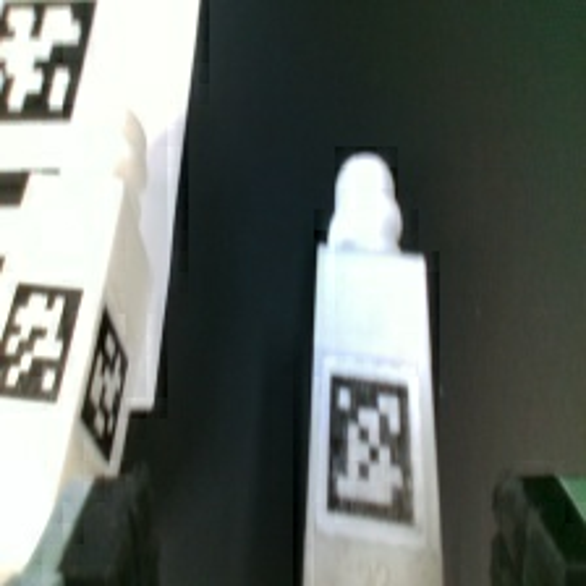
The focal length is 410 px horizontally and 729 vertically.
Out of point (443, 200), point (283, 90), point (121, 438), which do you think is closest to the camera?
point (121, 438)

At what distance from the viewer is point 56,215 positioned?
12.1 centimetres

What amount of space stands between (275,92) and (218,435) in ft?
0.30

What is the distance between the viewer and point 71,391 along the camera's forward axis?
0.340ft

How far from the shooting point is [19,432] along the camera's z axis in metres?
0.10

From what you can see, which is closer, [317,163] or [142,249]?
[142,249]

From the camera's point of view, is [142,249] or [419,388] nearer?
[419,388]

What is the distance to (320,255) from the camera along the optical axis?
0.12 metres

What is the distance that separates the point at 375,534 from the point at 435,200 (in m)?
0.10

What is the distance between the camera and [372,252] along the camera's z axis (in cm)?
11.8

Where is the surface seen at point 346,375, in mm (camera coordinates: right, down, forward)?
(12, 12, 103)

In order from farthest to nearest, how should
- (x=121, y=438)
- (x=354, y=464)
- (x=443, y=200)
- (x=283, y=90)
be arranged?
(x=283, y=90)
(x=443, y=200)
(x=121, y=438)
(x=354, y=464)

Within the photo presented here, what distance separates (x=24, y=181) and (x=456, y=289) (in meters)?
0.17

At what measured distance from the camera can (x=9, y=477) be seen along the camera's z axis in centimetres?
9.6

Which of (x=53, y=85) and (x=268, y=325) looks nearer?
(x=268, y=325)

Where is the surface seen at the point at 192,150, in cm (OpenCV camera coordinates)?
(-4.4, -3.2, 17.2)

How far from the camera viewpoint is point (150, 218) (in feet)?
0.53

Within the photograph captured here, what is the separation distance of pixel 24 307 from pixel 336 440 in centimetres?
8.5

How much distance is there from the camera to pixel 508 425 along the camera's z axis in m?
0.13

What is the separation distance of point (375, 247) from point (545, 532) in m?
0.06

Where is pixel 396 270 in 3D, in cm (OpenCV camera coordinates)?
(2.7, -0.3, 11.4)

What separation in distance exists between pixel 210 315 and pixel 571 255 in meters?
0.13

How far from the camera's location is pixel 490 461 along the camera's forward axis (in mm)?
129
